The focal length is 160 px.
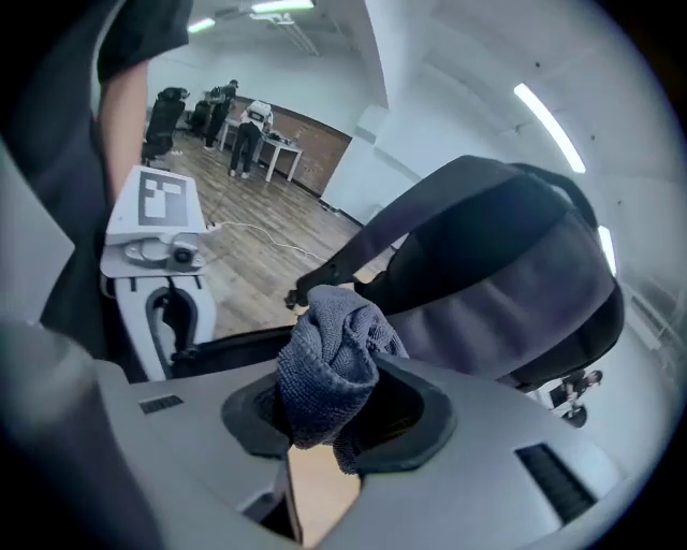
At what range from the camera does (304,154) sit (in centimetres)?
293.6

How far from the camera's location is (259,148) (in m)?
3.057

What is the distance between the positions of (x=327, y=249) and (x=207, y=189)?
1832 mm

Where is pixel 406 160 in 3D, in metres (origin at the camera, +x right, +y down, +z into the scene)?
(1.173, -1.975, 2.422)

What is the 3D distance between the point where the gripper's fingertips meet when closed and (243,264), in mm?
1387

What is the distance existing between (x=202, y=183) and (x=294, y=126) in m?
2.276

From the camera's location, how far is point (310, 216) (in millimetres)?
2525

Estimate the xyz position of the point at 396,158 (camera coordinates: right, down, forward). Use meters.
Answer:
(1.008, -2.024, 2.454)

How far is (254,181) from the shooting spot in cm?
248.3

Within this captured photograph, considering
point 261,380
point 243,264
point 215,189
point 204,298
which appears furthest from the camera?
point 215,189

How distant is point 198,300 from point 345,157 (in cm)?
332.3

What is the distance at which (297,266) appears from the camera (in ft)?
5.153

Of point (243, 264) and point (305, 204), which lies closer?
point (243, 264)

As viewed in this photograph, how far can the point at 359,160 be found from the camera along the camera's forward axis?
261.9 cm

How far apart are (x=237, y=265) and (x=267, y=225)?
0.783 m

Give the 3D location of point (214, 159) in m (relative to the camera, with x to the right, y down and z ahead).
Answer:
(-2.490, -2.240, 2.347)

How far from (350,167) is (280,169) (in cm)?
164.6

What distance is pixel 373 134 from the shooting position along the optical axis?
2.235 metres

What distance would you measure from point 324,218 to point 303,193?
904 mm

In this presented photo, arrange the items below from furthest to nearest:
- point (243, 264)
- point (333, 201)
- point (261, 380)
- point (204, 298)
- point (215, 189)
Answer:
point (333, 201) > point (215, 189) > point (243, 264) > point (204, 298) > point (261, 380)

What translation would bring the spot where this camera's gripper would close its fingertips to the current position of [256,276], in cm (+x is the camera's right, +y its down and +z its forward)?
(-66.9, -1.9, 112.0)

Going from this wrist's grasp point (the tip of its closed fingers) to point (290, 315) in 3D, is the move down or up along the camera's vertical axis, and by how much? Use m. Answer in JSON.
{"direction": "down", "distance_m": 0.266}

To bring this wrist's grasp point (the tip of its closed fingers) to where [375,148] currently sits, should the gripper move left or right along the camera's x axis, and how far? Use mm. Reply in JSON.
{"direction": "right", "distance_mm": 642}

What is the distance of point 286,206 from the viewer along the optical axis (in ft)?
7.675

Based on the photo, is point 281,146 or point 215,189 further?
point 281,146

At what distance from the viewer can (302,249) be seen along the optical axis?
5.892 feet
